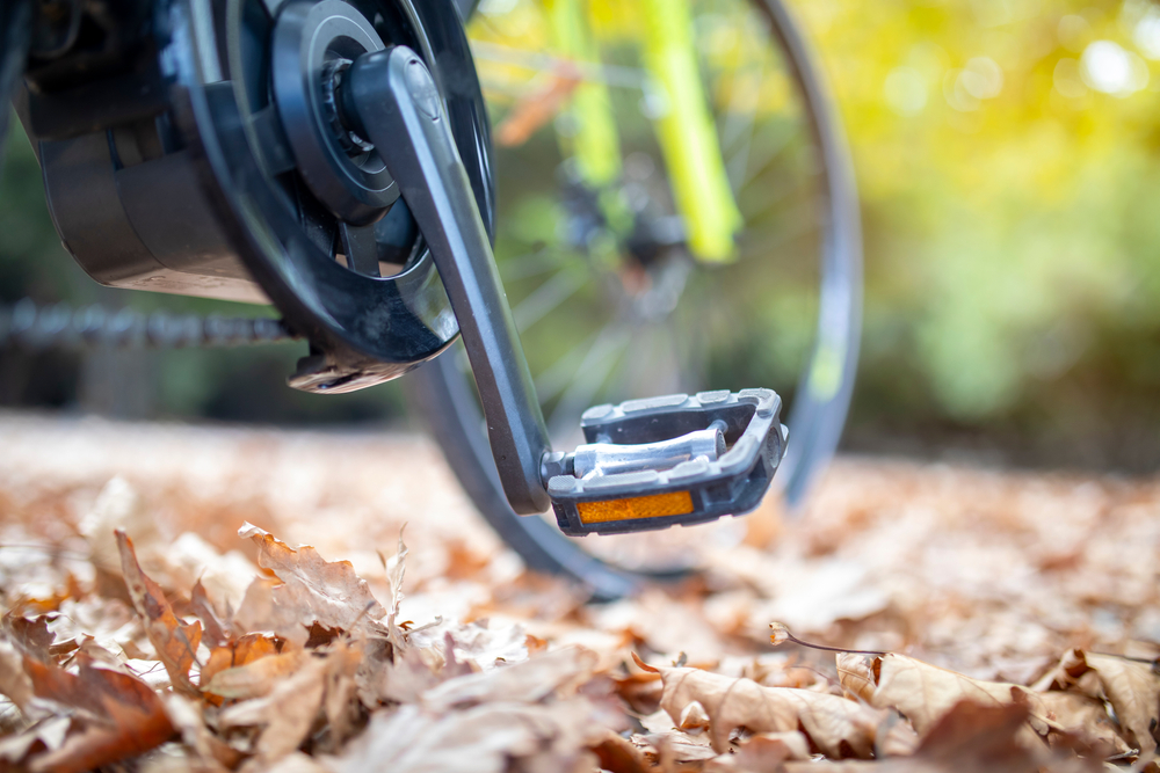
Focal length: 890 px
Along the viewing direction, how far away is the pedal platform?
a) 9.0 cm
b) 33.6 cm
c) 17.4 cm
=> b
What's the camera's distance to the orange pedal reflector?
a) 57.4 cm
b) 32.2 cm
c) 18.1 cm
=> b
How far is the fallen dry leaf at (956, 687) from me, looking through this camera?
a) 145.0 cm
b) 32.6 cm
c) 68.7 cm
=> b
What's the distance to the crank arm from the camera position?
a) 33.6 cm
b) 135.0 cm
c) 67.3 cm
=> a
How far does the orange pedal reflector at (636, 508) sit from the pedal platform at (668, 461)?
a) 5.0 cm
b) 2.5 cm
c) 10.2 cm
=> b
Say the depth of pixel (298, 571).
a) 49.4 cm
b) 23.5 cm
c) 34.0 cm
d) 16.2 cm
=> c
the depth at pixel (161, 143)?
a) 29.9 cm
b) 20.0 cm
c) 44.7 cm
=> a
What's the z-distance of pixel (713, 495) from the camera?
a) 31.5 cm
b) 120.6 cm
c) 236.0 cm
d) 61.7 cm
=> a
